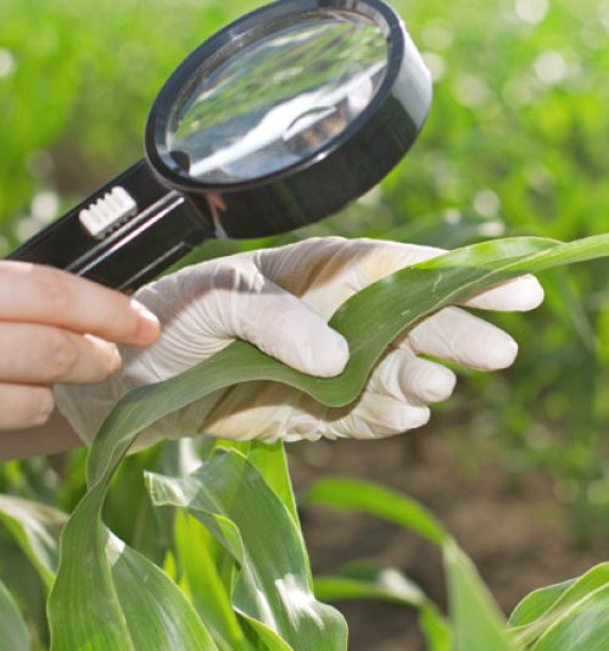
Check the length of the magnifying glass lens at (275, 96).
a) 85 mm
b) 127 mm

a

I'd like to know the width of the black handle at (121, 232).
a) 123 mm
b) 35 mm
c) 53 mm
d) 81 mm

b

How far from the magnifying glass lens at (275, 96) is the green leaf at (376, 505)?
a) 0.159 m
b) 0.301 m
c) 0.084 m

b

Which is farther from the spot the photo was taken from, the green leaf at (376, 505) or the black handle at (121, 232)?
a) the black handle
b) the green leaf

b

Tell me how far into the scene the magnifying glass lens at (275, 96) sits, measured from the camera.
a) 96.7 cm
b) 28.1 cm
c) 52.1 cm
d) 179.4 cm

c

